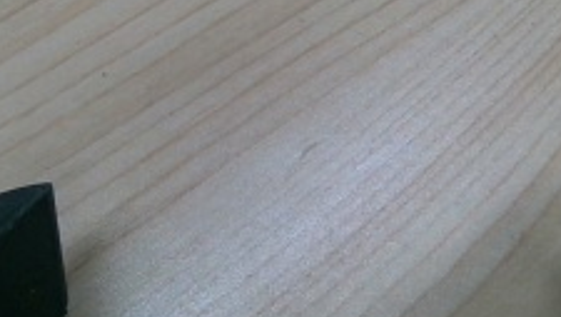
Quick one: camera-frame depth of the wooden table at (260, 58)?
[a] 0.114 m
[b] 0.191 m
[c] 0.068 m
[a] 0.114 m

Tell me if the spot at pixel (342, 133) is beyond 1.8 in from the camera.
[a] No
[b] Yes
[b] Yes

